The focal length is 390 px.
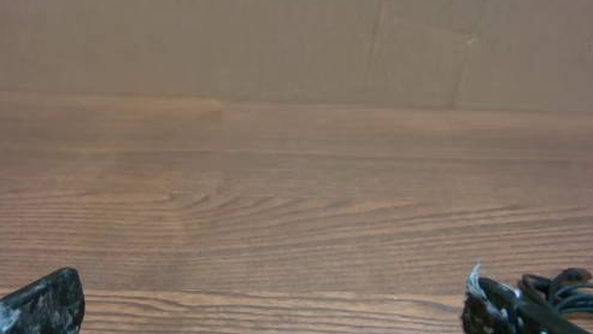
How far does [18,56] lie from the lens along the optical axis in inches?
22.16

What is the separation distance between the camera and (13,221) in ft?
1.14

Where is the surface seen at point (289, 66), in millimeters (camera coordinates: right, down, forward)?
(-10, -153, 595)

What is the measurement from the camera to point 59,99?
0.58 meters

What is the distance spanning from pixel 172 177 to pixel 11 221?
0.501 ft

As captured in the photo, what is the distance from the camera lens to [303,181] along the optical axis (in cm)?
43.6

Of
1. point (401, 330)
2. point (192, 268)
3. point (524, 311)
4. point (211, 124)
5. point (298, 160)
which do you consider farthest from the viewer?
point (211, 124)

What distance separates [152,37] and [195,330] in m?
0.44

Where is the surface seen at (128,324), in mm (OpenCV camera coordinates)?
(-117, 110, 270)

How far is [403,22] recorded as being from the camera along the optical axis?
22.50 inches

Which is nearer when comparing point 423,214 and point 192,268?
point 192,268

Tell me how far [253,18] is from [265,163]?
0.757 ft

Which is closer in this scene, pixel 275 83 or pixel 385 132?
pixel 385 132

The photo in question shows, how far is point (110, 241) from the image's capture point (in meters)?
0.34

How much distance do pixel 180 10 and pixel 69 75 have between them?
0.674 feet

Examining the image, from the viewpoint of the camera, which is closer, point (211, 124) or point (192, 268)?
point (192, 268)

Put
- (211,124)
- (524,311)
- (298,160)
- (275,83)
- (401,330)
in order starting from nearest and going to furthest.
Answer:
(524,311), (401,330), (298,160), (211,124), (275,83)

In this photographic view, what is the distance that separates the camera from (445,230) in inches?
15.03

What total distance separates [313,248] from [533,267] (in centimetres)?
19.1

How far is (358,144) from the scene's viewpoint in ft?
1.70

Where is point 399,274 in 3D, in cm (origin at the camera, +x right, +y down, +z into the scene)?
(8.5, 8.9, 33.1)

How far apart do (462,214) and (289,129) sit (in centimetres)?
24.5

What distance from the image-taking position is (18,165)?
42.3 cm
